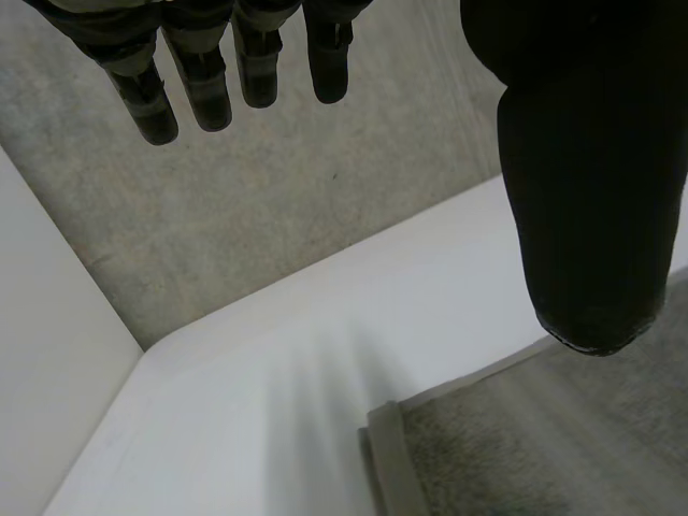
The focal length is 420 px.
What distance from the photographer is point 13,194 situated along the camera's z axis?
1.601 ft

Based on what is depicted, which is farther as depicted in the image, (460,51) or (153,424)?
(460,51)

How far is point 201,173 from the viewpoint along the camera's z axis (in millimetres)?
563

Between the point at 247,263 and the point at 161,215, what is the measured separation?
0.132 m

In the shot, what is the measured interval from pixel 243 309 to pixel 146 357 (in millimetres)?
146

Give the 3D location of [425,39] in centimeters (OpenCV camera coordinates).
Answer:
(10.7, -29.6, 55.8)

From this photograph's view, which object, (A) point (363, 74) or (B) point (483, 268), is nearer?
(B) point (483, 268)

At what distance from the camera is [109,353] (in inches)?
20.54

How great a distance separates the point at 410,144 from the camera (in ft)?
1.946

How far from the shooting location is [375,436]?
0.252m

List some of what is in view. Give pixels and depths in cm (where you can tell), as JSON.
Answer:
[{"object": "table", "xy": [270, 356], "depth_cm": 40.6}, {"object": "towel", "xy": [516, 453]}]

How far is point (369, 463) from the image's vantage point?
0.774 feet

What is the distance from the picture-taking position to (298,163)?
0.578 m

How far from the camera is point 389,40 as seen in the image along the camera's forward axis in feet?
1.810

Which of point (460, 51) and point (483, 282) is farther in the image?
point (460, 51)

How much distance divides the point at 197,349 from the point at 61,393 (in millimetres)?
141

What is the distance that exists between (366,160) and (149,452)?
1.412ft

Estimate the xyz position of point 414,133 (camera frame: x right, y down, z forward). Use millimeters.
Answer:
(97, -179, 590)
